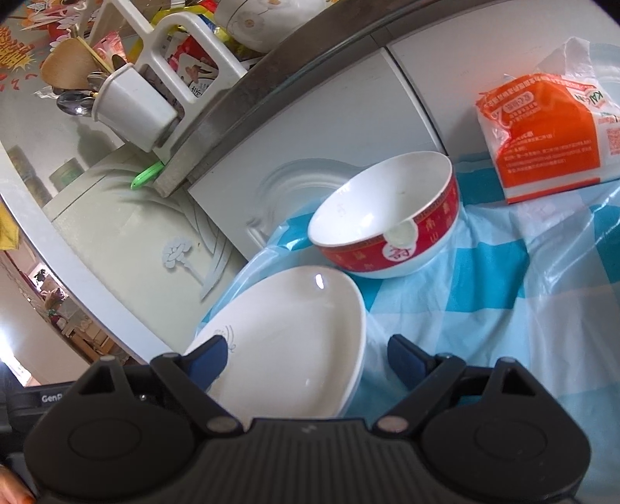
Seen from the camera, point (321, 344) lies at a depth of 156 millimeters.
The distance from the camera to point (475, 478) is 35 millimeters.
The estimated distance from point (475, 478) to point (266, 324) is 184 millimeters.
